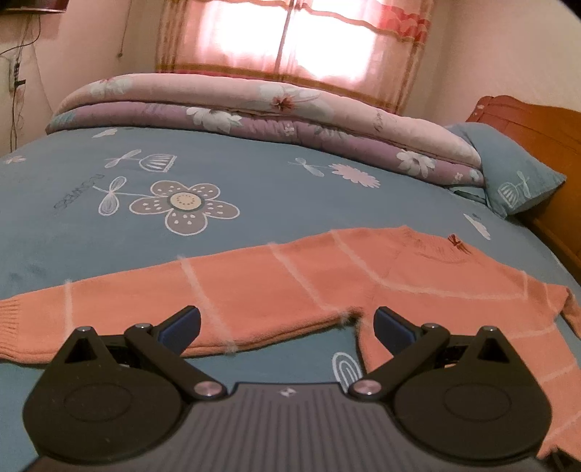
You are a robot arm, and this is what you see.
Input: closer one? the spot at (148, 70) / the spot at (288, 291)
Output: the spot at (288, 291)
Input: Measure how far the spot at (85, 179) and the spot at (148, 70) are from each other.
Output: approximately 2163 millimetres
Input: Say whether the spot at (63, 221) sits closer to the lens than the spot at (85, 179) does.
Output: yes
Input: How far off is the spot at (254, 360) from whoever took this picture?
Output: approximately 216 millimetres
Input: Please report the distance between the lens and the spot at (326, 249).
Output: approximately 365 millimetres
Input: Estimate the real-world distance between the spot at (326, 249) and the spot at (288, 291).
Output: approximately 108 millimetres
